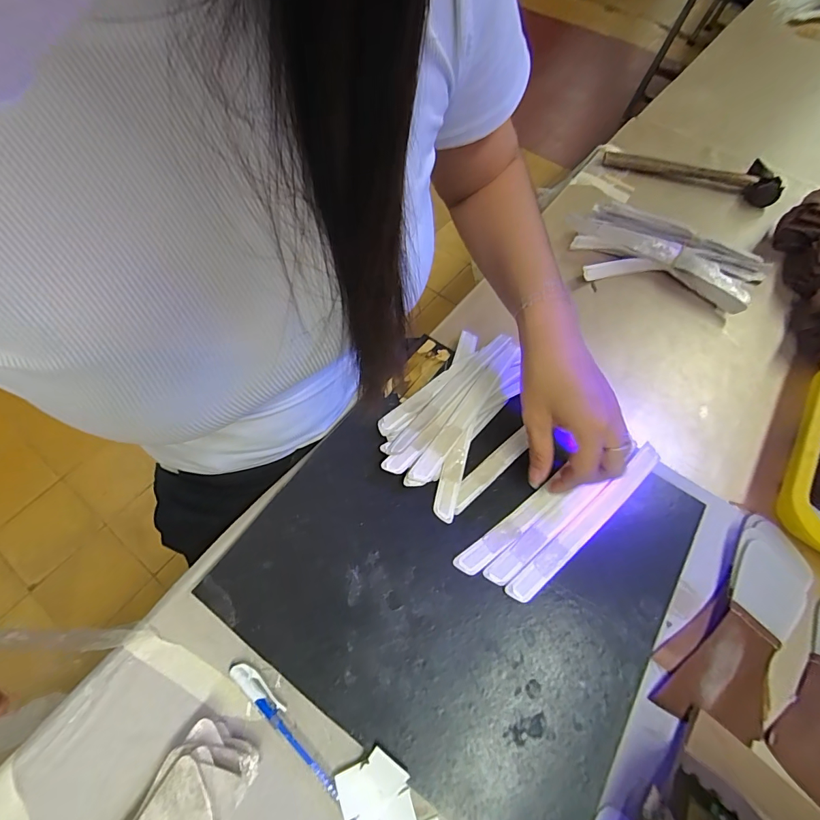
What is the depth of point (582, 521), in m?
0.340
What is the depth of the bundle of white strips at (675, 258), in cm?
50.6
